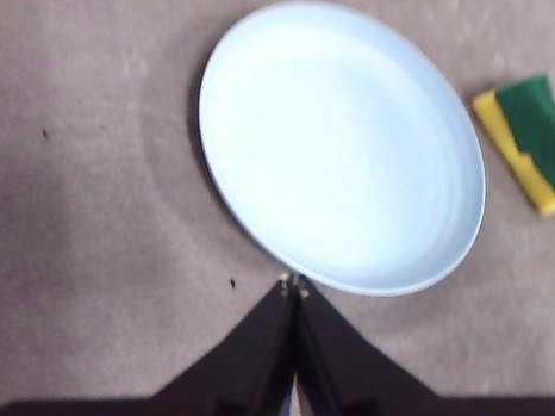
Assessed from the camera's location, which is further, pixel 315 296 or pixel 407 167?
pixel 407 167

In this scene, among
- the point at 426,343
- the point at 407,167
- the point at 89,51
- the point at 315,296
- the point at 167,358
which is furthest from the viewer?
the point at 407,167

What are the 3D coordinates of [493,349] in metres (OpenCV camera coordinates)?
(0.141, 0.093, 0.355)

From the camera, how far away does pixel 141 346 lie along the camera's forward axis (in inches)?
10.55

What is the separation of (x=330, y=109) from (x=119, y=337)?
0.198 meters

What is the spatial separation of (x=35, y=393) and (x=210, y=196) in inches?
5.07

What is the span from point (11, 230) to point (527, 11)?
1.636 feet

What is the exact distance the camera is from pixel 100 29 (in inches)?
12.68

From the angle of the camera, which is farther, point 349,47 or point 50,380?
point 349,47

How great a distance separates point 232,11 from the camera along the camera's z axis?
1.211 ft

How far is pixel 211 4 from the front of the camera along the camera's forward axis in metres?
0.363

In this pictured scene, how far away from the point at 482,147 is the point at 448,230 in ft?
0.364

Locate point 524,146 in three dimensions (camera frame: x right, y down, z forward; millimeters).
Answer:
(193, -49, 418)

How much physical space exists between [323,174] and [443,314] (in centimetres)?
11.9

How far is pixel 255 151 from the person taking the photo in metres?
0.329

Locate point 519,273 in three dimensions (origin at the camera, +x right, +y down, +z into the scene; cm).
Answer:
(17.5, 4.7, 39.0)

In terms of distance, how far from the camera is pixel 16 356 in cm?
24.6

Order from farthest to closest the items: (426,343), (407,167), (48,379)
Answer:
(407,167), (426,343), (48,379)

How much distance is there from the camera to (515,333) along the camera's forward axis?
1.206 feet

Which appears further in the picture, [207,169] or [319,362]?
[207,169]

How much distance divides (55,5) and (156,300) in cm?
18.2

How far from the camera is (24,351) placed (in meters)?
0.248

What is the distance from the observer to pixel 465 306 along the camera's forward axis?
1.177 ft
